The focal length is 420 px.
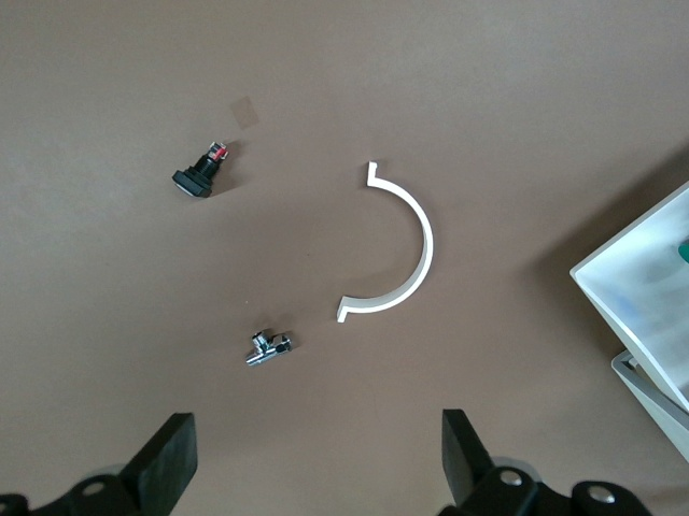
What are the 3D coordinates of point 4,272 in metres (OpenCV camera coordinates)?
(-0.422, 0.012, 0.509)

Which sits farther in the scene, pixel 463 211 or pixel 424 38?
pixel 463 211

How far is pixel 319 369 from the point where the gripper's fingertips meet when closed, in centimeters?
39.2

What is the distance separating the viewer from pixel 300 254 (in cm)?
50.0

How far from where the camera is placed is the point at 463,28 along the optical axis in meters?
0.425

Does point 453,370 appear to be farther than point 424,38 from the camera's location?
Yes

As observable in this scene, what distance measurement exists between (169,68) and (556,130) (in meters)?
0.422

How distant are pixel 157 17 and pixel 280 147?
0.581ft

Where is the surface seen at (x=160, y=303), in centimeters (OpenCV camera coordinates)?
(-23.4, 5.1, 52.1)

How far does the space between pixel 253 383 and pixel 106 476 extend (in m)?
0.462

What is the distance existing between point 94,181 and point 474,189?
43.5 cm

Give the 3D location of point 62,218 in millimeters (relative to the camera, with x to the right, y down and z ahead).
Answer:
(-337, -52, 489)

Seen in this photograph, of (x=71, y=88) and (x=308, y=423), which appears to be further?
(x=308, y=423)

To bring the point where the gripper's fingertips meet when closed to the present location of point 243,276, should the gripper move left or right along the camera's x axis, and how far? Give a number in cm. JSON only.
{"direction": "left", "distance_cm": 11.6}

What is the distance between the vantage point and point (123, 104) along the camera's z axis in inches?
17.71

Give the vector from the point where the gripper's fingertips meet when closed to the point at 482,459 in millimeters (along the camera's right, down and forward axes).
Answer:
(48, -8, -49)

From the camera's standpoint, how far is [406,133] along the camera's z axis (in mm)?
457

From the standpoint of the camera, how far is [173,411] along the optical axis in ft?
1.868

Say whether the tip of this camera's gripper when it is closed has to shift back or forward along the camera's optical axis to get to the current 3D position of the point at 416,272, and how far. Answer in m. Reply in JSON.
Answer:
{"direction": "forward", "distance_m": 0.335}

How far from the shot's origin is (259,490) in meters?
0.610

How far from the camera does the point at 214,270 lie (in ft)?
1.663

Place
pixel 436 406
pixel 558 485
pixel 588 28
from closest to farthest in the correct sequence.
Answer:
pixel 588 28
pixel 436 406
pixel 558 485

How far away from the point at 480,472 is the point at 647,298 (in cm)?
42.9

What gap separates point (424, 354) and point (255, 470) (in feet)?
0.989

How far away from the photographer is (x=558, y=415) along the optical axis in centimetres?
56.6

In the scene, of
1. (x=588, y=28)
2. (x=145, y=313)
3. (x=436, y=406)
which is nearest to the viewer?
(x=588, y=28)

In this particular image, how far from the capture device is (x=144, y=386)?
21.95 inches
